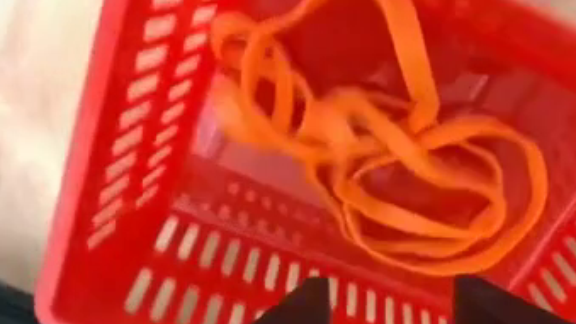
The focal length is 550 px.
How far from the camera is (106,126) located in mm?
119

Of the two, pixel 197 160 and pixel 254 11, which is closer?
pixel 254 11

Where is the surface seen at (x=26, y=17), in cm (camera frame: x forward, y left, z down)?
(16.6, 7.3, -4.0)

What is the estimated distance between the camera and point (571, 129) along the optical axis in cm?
16.1

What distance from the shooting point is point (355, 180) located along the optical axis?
167 millimetres

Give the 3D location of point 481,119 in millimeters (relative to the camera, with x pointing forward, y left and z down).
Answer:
(154, -55, -12)

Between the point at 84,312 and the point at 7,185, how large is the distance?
0.07 metres

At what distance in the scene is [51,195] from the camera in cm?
19.0

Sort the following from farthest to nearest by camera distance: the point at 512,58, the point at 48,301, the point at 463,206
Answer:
1. the point at 463,206
2. the point at 512,58
3. the point at 48,301

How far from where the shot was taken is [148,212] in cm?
16.8

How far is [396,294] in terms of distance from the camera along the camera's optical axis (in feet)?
0.62

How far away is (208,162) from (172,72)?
0.147 feet

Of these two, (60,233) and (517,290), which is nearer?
(60,233)

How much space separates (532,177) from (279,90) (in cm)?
8.0

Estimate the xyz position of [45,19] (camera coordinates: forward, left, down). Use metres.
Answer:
(0.166, 0.068, -0.040)

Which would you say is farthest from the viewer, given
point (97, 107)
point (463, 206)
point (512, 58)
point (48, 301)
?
point (463, 206)

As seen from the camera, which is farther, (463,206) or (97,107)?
(463,206)

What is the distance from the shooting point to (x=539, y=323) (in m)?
0.07

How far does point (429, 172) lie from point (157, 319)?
0.09m

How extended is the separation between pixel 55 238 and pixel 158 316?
0.04 m

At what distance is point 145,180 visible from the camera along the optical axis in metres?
0.15

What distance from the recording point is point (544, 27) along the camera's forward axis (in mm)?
98

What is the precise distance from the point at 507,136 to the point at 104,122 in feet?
0.35
